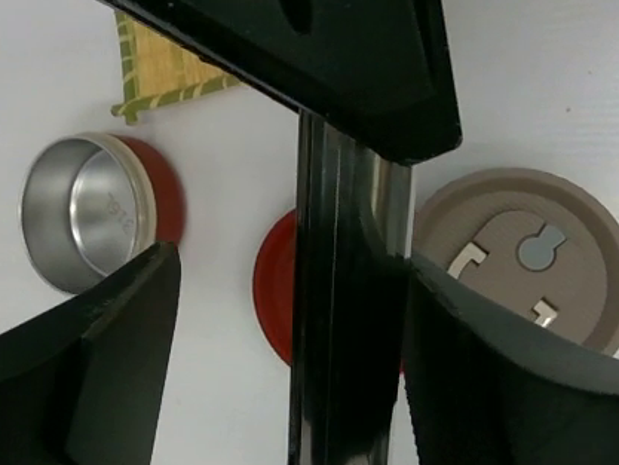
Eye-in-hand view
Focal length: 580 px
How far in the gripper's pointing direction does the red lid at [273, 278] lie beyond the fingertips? around 11.1 cm
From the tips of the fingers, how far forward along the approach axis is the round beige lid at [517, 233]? around 8.7 cm
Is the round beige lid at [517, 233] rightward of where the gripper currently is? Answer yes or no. yes
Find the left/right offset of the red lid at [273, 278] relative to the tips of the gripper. left by 0.4 cm
